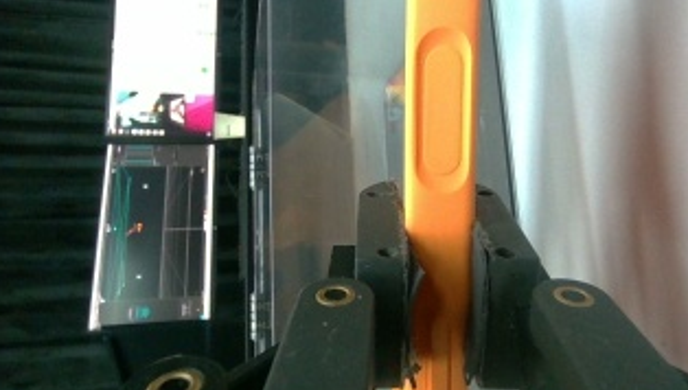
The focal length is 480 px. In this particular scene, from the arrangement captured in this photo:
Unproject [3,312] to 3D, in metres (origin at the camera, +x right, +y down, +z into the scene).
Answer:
(-1.207, 0.418, 1.792)

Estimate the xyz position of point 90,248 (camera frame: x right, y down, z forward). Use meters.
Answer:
(-0.929, 0.199, 1.835)

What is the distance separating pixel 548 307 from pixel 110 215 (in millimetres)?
1788

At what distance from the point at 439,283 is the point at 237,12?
1.830 m

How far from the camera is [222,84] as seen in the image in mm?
1710

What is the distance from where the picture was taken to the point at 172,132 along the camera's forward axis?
5.477 ft

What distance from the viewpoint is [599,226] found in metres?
0.148

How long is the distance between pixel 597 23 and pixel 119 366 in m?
1.697

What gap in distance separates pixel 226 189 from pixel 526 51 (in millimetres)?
1631

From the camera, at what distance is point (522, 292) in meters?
0.077

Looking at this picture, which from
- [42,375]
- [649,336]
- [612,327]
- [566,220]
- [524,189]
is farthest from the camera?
[42,375]

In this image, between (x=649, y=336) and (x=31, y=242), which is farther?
(x=31, y=242)

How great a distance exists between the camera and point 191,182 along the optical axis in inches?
66.71

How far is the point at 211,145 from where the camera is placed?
67.42 inches

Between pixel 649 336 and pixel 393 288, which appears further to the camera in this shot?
pixel 649 336

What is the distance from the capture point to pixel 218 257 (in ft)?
5.629

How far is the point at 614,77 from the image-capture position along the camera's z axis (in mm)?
141

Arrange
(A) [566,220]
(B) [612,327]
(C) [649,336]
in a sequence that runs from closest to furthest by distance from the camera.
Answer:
(B) [612,327], (C) [649,336], (A) [566,220]

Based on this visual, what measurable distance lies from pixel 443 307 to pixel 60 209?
2.054 metres

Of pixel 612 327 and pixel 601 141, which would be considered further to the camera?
pixel 601 141

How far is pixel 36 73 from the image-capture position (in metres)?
1.896

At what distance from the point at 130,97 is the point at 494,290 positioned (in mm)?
1784

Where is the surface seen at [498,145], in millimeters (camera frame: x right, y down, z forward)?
(67, -21, 200)
